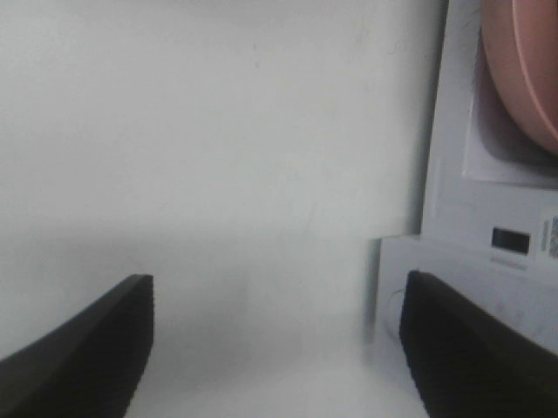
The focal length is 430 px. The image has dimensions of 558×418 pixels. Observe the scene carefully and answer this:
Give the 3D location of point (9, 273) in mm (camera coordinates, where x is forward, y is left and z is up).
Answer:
(204, 125, -37)

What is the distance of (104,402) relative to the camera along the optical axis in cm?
8.9

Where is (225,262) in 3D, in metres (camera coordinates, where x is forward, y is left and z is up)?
(0.256, 0.032, -0.041)

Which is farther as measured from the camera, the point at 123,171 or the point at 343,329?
the point at 343,329

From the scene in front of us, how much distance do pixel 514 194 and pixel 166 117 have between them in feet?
0.585

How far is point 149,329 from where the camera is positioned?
11.6 centimetres

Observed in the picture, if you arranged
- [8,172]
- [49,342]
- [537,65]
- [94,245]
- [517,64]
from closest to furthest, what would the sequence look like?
[49,342]
[8,172]
[94,245]
[517,64]
[537,65]

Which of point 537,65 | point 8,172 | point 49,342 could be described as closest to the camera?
point 49,342

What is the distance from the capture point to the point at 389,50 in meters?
0.296

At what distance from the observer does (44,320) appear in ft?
0.701

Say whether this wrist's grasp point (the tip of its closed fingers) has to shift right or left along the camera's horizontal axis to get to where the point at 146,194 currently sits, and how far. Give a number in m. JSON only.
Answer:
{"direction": "left", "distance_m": 0.070}

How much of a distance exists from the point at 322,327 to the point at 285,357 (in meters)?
0.031

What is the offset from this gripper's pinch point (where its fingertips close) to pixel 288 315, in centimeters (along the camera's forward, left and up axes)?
(16.1, -0.6, -4.8)

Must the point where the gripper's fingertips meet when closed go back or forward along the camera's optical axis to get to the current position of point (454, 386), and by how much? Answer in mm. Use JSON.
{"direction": "back", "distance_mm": 27}

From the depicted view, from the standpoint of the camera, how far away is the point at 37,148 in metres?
0.204

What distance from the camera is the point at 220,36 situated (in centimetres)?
23.9

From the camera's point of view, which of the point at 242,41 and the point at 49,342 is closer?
the point at 49,342

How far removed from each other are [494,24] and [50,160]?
0.248 metres

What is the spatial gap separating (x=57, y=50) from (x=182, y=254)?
0.118 meters

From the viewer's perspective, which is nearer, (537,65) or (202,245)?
(202,245)

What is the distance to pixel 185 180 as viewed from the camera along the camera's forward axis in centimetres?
23.8

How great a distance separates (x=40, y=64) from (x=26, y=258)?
0.090 metres

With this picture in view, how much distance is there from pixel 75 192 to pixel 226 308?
0.351 feet

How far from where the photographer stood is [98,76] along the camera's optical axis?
213 millimetres

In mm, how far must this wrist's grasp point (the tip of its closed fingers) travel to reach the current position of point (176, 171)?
135

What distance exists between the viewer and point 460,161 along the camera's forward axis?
9.58 inches

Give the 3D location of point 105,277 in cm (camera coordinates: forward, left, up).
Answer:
(22.5, 8.9, -4.4)
